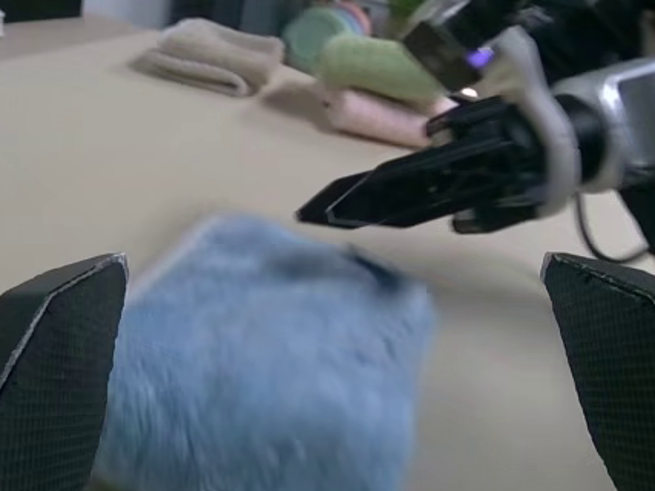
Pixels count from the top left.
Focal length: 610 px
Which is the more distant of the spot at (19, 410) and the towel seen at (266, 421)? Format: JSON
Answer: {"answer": "towel seen at (266, 421)"}
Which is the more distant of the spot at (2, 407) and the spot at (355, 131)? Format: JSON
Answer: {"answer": "spot at (355, 131)"}
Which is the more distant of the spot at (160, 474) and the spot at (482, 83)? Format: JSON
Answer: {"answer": "spot at (482, 83)"}
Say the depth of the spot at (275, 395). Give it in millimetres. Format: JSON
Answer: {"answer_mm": 179}
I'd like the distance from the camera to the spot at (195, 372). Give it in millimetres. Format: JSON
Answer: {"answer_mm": 180}
